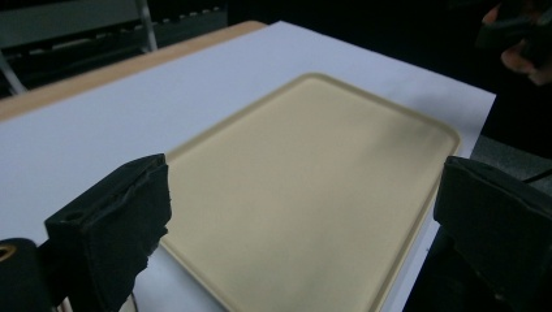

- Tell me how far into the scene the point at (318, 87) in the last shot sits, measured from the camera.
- 482mm
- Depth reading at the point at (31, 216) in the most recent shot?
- 269mm
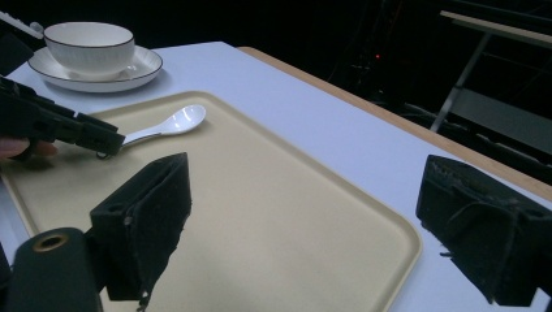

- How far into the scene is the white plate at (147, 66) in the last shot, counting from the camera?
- 474mm
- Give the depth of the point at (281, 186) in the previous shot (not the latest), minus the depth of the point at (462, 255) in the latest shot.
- 242mm
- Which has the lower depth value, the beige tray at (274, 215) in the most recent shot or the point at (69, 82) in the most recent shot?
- The beige tray at (274, 215) in the most recent shot
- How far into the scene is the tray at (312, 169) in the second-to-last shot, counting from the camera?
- 339mm
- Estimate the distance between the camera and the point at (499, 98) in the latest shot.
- 1565mm
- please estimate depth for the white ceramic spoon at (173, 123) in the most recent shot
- 359mm
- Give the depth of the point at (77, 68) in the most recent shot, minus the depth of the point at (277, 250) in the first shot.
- 126mm
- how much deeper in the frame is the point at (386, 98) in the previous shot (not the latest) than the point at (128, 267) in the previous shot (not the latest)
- 378mm
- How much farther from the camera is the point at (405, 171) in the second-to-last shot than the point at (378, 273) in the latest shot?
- 104mm
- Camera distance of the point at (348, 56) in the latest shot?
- 1694mm
